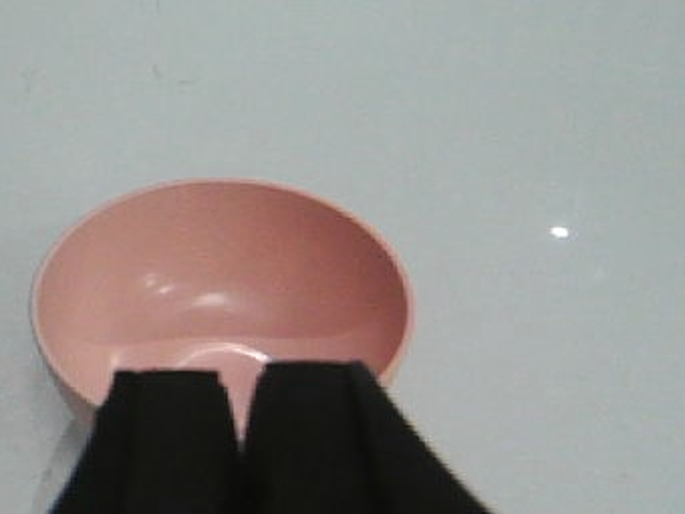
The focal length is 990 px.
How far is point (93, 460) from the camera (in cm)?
9.3
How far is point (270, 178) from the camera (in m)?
0.50
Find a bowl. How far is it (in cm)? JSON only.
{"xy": [212, 275], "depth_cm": 40.7}
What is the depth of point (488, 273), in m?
0.45
